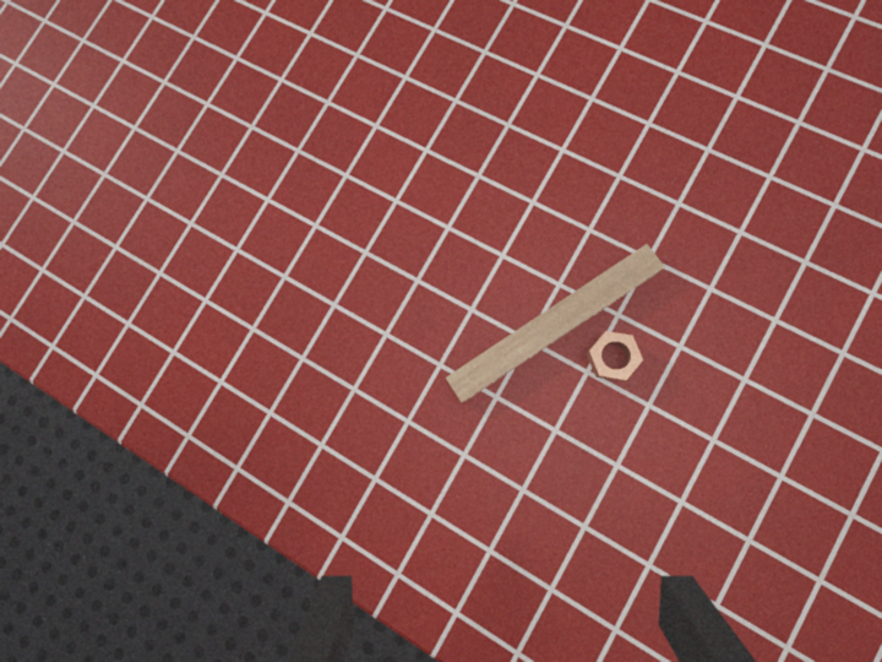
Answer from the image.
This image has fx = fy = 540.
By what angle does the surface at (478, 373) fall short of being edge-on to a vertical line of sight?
90 degrees
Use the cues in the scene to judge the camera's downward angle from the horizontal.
79 degrees
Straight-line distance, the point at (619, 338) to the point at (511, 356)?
46 mm
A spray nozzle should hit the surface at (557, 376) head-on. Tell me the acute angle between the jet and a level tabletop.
90 degrees
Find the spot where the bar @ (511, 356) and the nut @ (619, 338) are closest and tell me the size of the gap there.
9 mm
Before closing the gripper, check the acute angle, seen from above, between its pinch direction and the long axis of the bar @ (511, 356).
33 degrees
